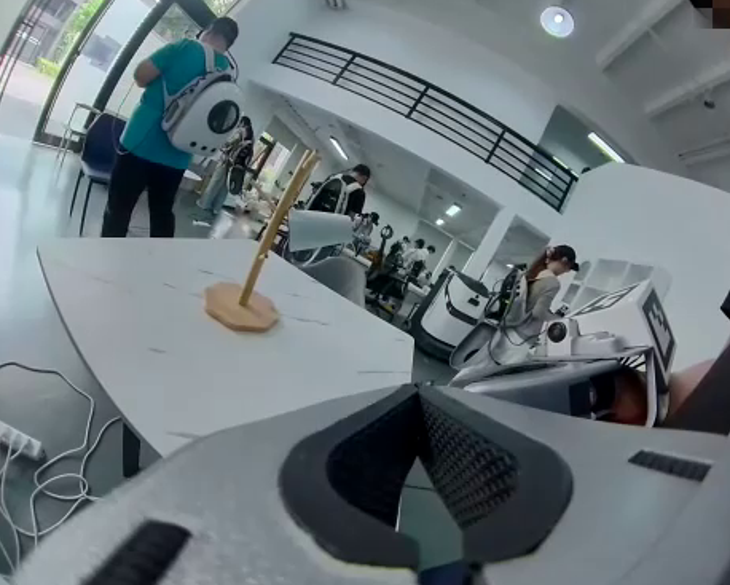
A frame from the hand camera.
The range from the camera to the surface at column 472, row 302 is 2.57 m.
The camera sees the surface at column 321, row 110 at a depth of 3.59 m.
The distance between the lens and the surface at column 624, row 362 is 0.09 m.
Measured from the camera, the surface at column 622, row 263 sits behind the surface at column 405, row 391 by 1.34 m.
